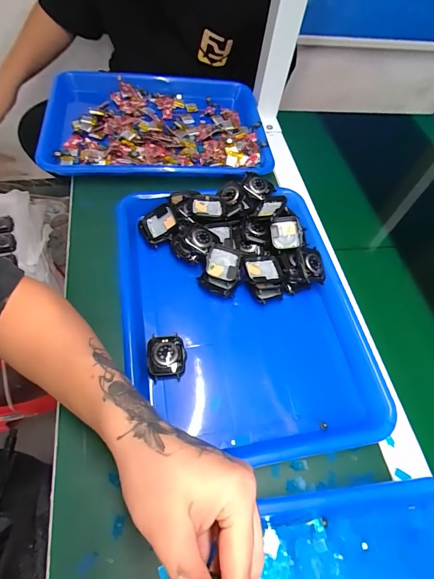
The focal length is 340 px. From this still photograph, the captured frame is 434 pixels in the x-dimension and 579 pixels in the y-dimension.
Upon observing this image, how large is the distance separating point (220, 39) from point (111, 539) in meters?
0.840

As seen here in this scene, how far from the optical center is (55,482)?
0.284 metres

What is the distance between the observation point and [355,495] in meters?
0.281

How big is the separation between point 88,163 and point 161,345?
278 millimetres

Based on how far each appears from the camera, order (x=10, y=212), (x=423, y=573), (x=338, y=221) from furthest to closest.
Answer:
(x=338, y=221) → (x=10, y=212) → (x=423, y=573)

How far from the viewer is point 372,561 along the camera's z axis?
0.905 feet

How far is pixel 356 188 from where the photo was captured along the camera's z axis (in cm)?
82.8

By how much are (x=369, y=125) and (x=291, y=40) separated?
29.1 cm

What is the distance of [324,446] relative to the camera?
0.300 meters

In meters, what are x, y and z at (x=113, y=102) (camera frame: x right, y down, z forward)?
(-0.173, -0.313, 0.568)

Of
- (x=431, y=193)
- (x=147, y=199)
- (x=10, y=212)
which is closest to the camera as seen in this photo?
(x=147, y=199)

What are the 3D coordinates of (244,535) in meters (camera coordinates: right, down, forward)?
(0.015, 0.137, 0.190)

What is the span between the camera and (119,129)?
51.5 centimetres

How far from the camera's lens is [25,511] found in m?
0.348

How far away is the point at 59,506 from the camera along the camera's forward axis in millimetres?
278

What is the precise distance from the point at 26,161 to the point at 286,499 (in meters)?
1.382

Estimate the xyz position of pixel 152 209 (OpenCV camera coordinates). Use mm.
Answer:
(-83, -102, 433)

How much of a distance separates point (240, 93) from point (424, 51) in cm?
82.8

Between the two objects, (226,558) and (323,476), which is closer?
(226,558)

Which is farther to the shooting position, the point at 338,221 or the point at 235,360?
the point at 338,221

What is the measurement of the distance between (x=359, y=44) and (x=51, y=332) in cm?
113.2

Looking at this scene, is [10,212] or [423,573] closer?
[423,573]

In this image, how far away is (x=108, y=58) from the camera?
93.9 centimetres
